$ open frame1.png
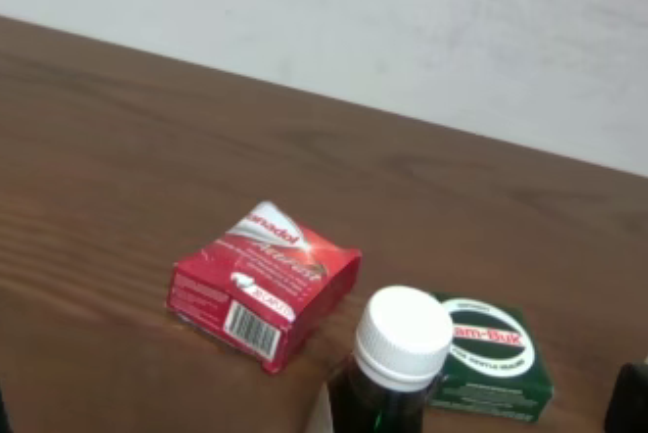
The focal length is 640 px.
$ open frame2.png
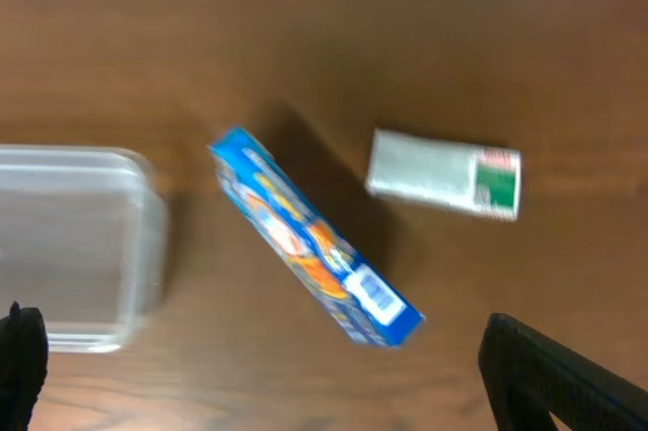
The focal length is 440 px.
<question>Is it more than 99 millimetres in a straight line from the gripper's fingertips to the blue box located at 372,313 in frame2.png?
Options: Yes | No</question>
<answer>Yes</answer>
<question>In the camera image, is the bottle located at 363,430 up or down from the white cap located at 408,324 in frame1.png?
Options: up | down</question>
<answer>down</answer>
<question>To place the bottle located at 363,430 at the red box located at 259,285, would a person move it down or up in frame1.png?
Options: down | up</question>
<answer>up</answer>
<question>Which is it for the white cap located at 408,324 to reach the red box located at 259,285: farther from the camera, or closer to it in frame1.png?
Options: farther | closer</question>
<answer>farther</answer>
